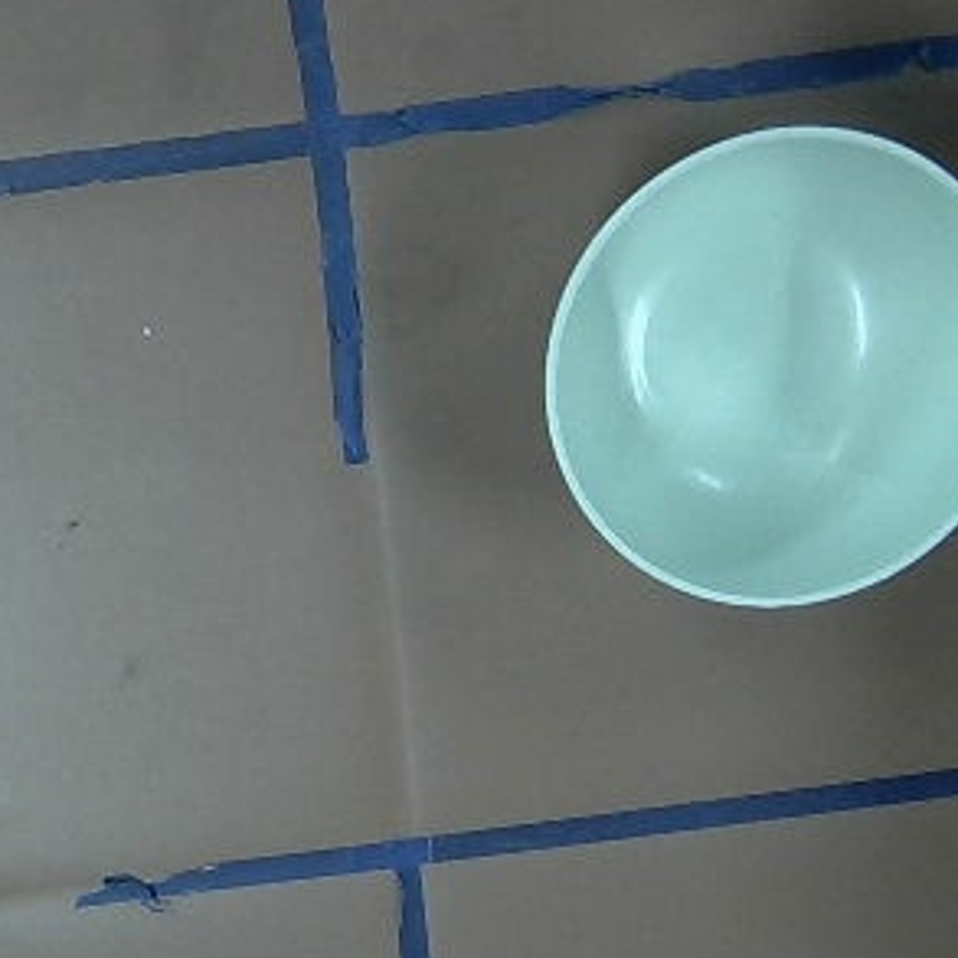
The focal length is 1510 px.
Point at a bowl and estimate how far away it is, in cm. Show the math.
Location: (789, 361)
Opposite edges: (787, 129), (787, 603)
Apparent size = 603 - 129 = 474 px
Physical size ≈ 13.6 cm
Depth = focal length * physical size / apparent size = 1510 * 13.6 / 474 = 43.3 cm
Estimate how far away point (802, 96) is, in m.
0.452
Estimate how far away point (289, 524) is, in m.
0.479
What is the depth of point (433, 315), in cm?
46.4
